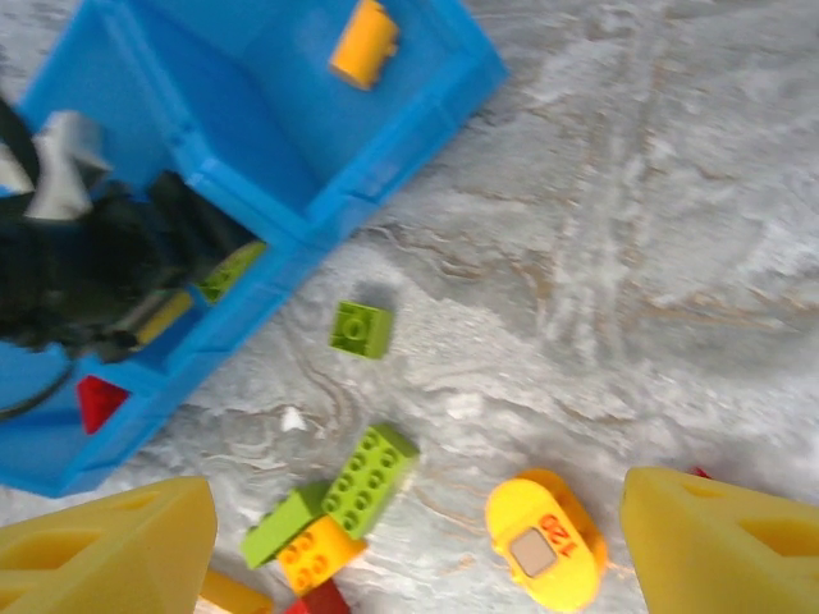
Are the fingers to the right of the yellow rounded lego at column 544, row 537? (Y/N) N
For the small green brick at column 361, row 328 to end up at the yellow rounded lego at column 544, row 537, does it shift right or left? Right
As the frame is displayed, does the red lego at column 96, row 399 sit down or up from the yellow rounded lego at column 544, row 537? Up
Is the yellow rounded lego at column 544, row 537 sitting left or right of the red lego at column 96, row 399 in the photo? Right
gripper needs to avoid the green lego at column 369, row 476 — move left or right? Right
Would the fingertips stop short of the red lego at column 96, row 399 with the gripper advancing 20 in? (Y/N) N
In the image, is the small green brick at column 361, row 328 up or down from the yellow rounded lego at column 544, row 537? Up
